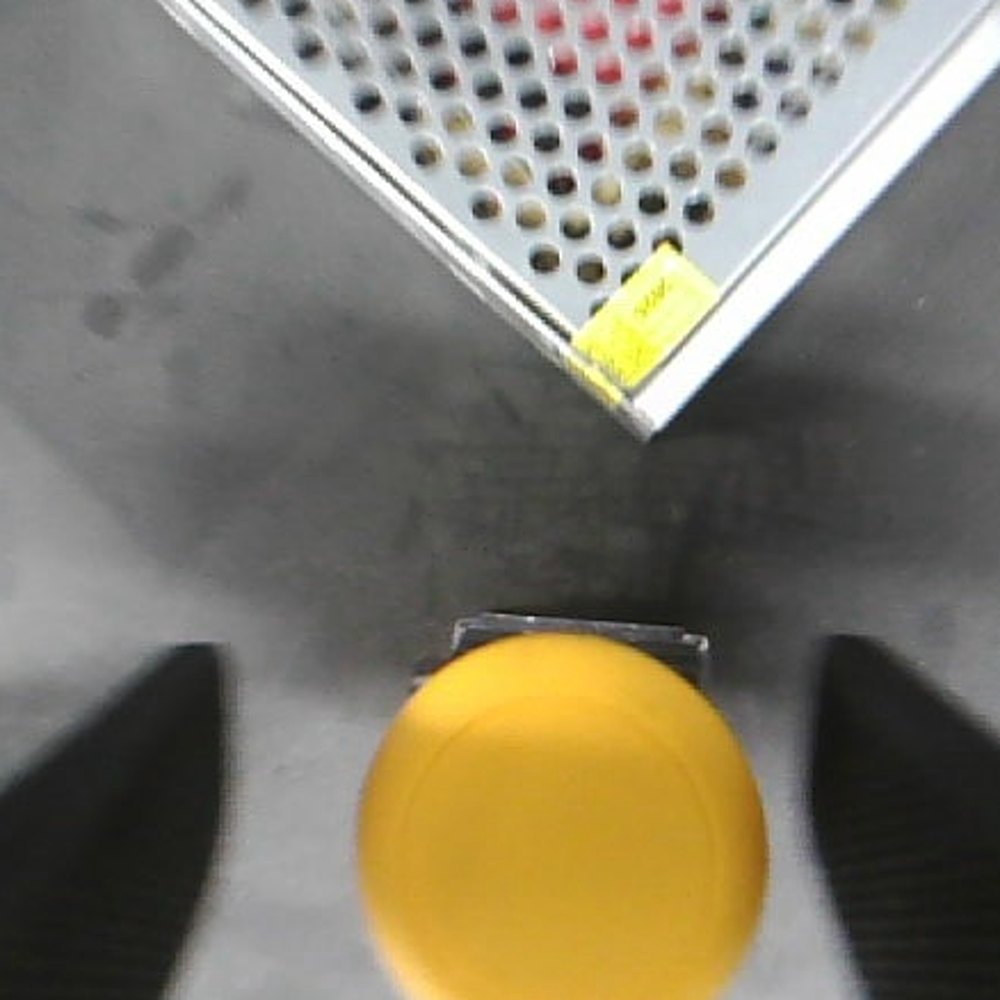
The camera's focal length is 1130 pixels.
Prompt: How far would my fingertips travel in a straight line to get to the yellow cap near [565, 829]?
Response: 17 mm

